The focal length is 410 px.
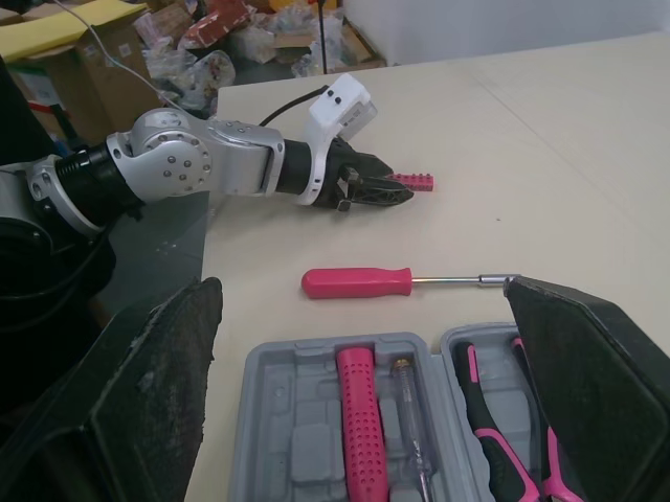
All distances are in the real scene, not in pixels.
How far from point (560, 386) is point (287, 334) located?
0.783ft

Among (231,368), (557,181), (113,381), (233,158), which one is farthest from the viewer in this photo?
(557,181)

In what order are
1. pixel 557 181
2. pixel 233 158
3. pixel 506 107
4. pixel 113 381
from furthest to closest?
pixel 506 107 > pixel 557 181 > pixel 233 158 > pixel 113 381

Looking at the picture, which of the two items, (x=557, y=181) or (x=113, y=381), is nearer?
(x=113, y=381)

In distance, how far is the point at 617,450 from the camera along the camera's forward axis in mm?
63

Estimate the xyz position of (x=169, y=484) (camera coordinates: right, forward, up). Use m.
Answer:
(-0.027, 0.066, -0.037)

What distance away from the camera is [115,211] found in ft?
1.034

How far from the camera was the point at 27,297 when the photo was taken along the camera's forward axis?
0.285 metres

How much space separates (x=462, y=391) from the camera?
247 millimetres

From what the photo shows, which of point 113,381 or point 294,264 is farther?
point 294,264

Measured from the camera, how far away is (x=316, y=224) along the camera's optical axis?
389 mm

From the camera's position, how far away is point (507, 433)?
230 mm

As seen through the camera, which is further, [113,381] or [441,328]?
[441,328]

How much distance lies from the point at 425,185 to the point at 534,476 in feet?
0.875

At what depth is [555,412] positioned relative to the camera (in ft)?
0.260

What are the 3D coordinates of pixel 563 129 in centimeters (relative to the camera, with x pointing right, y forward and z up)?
(27.2, 48.6, 14.7)

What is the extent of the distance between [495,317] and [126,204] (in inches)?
11.42

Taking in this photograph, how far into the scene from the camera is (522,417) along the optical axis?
0.236m

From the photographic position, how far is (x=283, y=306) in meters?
0.320

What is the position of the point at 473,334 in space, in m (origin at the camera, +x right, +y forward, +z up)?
(0.091, 0.272, -0.054)

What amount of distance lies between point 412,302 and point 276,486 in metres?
0.157

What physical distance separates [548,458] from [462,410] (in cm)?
4.8

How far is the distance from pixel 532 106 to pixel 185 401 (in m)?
0.583
